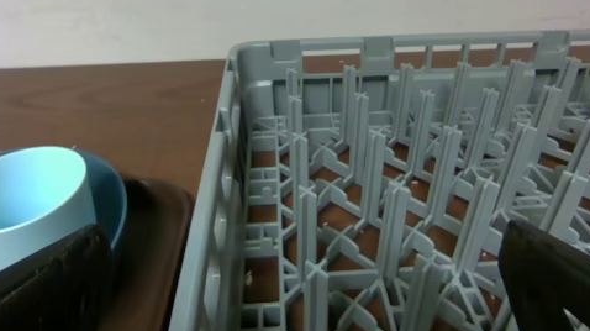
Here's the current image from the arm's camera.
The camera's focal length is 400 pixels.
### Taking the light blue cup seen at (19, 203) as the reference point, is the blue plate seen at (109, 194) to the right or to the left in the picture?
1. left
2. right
2

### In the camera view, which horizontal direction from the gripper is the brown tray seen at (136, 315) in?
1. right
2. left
2

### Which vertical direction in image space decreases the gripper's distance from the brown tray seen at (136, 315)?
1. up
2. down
2

